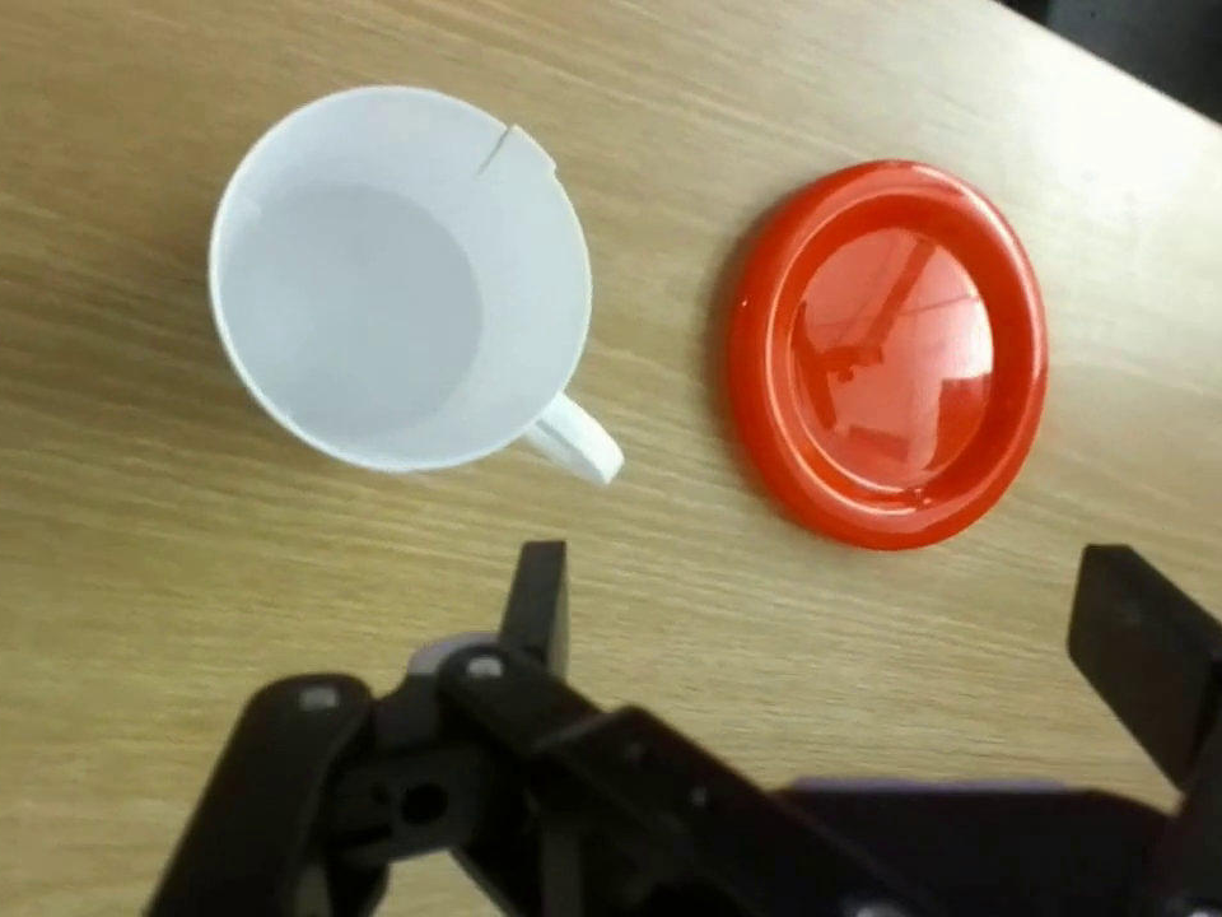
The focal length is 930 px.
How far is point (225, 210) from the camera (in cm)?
16.5
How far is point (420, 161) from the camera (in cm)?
20.6
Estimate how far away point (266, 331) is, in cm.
23.5
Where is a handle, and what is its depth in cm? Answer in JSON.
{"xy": [565, 434], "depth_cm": 20.3}
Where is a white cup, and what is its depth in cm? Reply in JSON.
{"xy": [401, 263], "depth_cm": 24.8}
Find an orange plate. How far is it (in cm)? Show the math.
Position in the image: (887, 358)
Opposite edges: (873, 163), (901, 548)
Apparent size = sqrt((901 - 873)^2 + (548 - 163)^2) = 386 px
Actual size ≈ 13.0 cm
Depth = focal length * actual size / apparent size = 930 * 13.0 / 386 = 31.3 cm
